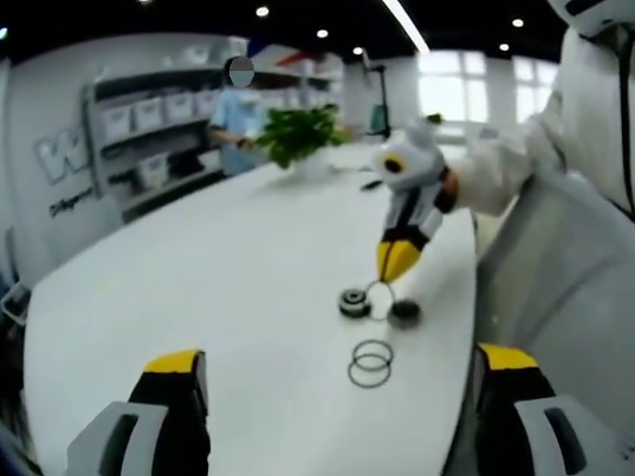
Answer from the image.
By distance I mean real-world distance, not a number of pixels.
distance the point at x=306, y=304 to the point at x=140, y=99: 2743mm
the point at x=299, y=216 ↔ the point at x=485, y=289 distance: 465mm
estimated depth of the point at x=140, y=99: 1786mm
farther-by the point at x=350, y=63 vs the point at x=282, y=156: 3352mm
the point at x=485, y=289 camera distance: 322mm
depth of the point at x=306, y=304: 340mm
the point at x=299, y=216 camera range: 645mm
